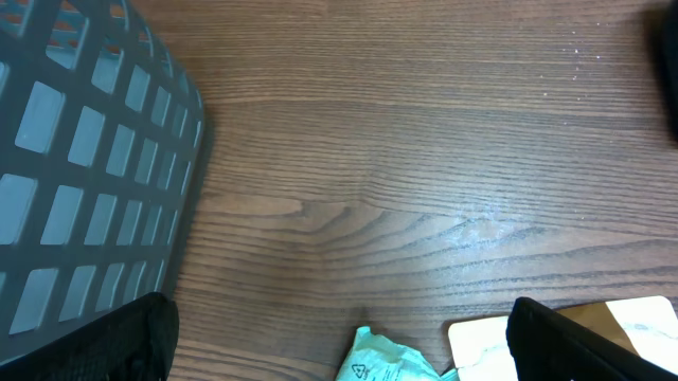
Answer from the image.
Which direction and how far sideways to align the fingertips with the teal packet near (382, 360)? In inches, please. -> right: 1.2 in
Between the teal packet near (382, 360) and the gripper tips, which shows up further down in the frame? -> the teal packet near (382, 360)
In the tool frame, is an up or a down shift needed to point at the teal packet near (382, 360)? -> down
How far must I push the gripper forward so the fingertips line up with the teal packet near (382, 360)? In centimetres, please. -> 8.9 cm
